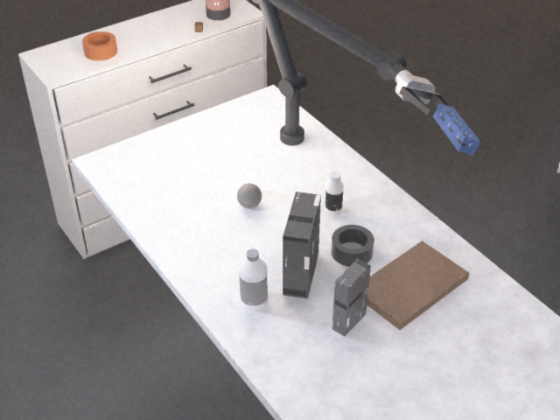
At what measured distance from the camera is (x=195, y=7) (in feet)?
10.148

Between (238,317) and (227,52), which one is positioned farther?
(227,52)

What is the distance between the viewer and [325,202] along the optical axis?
2.323 meters

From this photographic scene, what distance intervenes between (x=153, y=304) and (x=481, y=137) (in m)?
1.689

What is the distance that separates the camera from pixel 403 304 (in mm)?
2053

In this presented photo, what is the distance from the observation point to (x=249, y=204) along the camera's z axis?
231.6cm

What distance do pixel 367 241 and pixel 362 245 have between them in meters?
0.038

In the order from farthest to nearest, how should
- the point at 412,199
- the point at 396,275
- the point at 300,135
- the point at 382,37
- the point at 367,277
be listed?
the point at 382,37 → the point at 300,135 → the point at 412,199 → the point at 396,275 → the point at 367,277

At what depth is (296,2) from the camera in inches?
92.06

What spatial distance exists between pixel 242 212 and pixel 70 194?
911mm

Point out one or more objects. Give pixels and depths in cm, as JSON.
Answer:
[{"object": "box", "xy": [301, 244], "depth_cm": 197.9}, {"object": "bottle", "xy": [253, 281], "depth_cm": 200.3}]

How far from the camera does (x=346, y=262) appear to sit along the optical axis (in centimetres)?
217.5

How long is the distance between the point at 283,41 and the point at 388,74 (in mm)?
314

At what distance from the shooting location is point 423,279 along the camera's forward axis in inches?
83.26

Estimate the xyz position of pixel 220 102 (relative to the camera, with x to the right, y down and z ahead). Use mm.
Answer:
(-220, -399, 3145)

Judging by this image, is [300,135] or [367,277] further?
[300,135]

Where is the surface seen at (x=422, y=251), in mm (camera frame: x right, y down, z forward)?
(369, 108, 2191)

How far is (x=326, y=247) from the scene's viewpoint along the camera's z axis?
2.238 meters
